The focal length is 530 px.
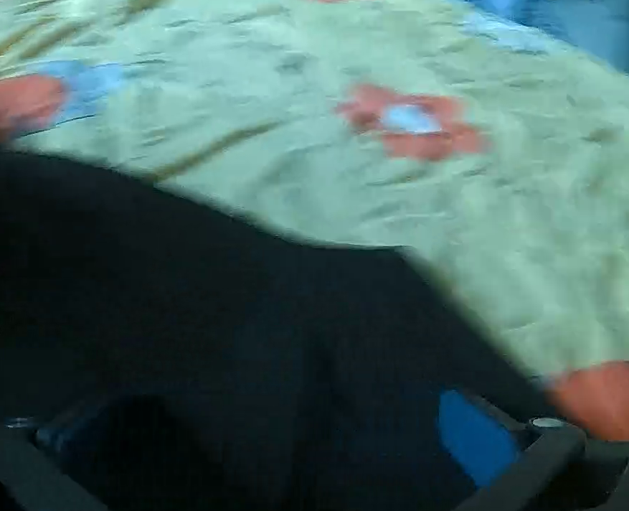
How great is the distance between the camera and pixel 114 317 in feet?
0.516

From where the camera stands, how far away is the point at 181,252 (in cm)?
18.3

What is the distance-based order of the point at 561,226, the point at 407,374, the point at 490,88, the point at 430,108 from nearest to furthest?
the point at 407,374 < the point at 561,226 < the point at 430,108 < the point at 490,88

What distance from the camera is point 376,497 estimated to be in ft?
0.410

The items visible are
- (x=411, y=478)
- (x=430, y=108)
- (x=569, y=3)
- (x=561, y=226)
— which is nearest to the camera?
(x=411, y=478)

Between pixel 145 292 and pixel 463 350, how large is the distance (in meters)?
0.104

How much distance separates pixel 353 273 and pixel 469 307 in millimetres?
50

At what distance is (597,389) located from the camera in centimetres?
17.7

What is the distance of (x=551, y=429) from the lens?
90 millimetres

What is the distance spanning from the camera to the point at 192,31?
36.5 cm

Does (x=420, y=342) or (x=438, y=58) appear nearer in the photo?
(x=420, y=342)

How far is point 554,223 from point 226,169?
163mm

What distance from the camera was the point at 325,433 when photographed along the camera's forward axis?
0.135m

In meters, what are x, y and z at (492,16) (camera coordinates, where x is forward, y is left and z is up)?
(0.562, -0.211, 0.280)

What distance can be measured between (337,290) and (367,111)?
16.0 centimetres

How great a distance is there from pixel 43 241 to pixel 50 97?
13.6 cm

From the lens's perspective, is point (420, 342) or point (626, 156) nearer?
point (420, 342)

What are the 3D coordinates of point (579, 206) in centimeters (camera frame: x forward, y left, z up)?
(26.9, -14.6, 2.7)

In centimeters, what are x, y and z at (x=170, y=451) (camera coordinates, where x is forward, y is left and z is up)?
(12.6, 3.6, -4.9)

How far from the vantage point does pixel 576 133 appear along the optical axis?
342 millimetres

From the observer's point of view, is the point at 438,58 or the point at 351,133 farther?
the point at 438,58

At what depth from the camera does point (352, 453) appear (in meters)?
0.132

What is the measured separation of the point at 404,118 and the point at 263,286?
6.85 inches
